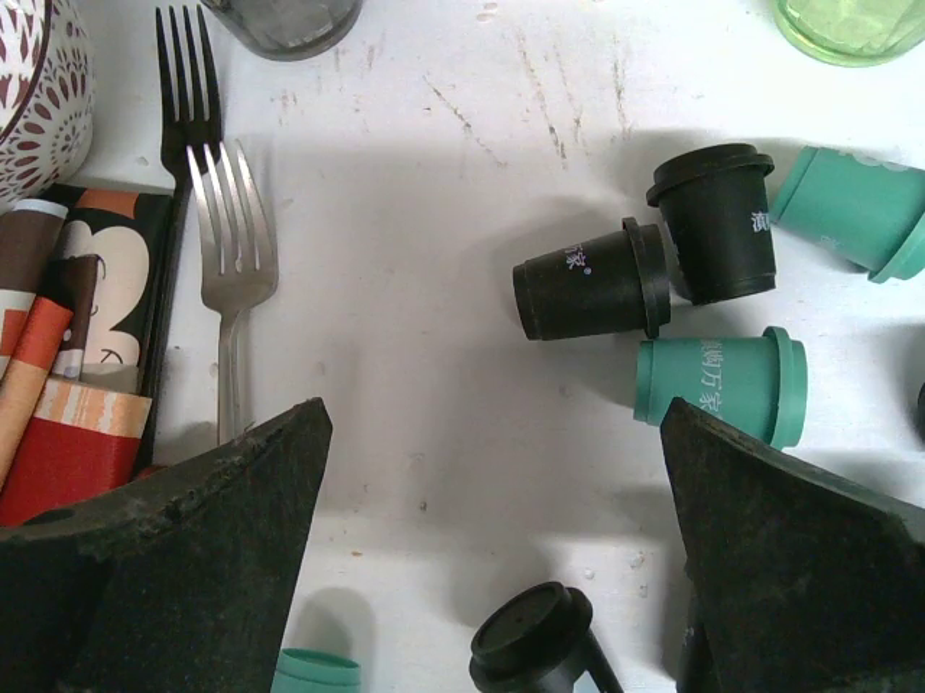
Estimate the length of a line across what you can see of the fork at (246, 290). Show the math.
True size ≈ 2.6 cm
Opposite edges: (201, 295), (275, 288)
Size in pixels = √((275 - 201)² + (295 - 288)²) = 74 px
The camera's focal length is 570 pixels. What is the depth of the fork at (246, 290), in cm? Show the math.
Depth = focal length · true size / size in pixels = 570 · 2.6 / 74 = 20.0 cm
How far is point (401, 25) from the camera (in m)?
0.221
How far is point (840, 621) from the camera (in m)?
0.075
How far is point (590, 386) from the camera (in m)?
0.180
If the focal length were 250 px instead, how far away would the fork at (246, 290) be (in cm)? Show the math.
Depth = focal length · true size / size in pixels = 250 · 2.6 / 74 = 8.8 cm
